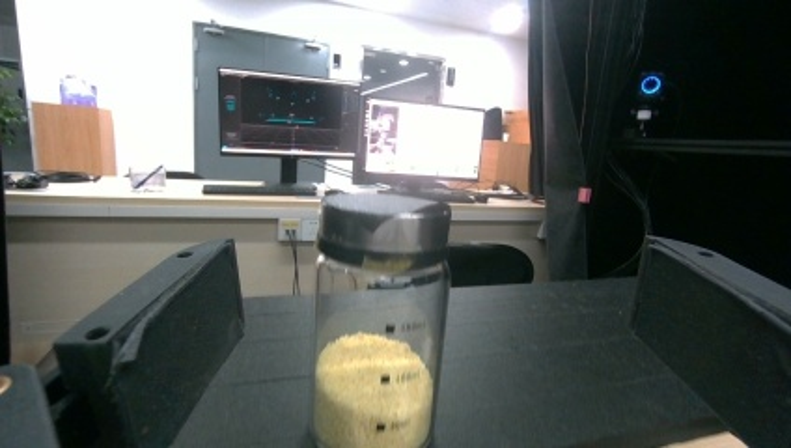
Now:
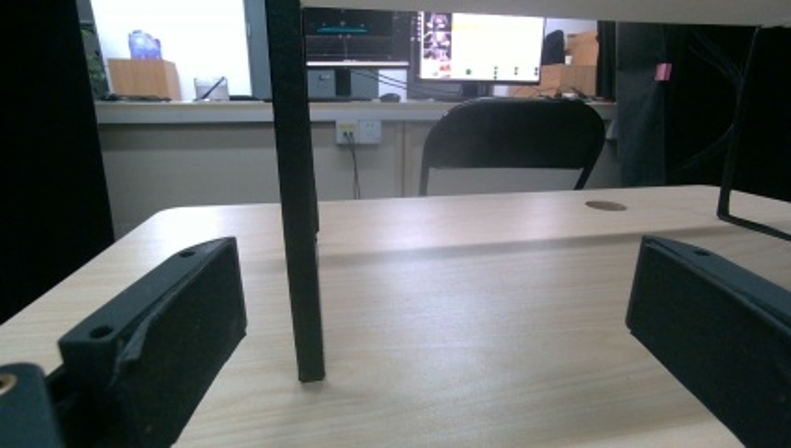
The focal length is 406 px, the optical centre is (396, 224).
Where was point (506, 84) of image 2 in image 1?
[447, 180]
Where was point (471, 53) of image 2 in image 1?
[415, 151]
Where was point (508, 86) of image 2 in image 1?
[448, 181]
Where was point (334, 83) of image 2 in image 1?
[280, 169]
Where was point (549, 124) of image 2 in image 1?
[483, 263]
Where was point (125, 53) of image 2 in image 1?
[55, 98]
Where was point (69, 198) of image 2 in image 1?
out of view
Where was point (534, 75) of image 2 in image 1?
[473, 173]
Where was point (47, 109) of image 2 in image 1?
out of view
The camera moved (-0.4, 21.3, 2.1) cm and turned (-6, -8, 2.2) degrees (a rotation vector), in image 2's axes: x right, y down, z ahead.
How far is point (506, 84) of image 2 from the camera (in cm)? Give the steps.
Same point in image 1: (447, 180)
Lens distortion: small
Without the rotation = (447, 180) rotated by (6, 8, -2.2) degrees = (505, 131)
Shift in y = 131 − 84 = 47 px
Pixels from centre = 131 − 224 = -93 px
Depth = (focal length × move down − pixels from centre × move ahead) / shift = (406 × 21.3 − (-93) × 2.1) / 47 = (8647.8 − (-195.3)) / 47 = 8843.1 / 47 = 188.2 cm
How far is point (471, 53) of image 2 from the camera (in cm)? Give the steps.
Same point in image 1: (415, 151)
Lens distortion: small
Without the rotation = (415, 151) rotated by (6, 8, -2.2) degrees = (470, 103)
Shift in y = 103 − 53 = 50 px
Pixels from centre = 103 − 224 = -121 px
Depth = (focal length × move down − pixels from centre × move ahead) / shift = (406 × 21.3 − (-121) × 2.1) / 50 = (8647.8 − (-254.1)) / 50 = 8901.9 / 50 = 178.0 cm
